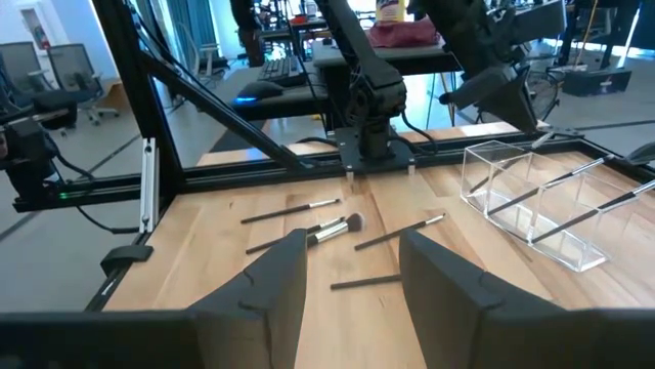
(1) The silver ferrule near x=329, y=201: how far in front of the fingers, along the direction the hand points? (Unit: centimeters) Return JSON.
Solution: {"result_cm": 37.8}
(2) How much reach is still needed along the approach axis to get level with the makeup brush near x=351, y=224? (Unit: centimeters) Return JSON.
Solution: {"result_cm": 30.3}
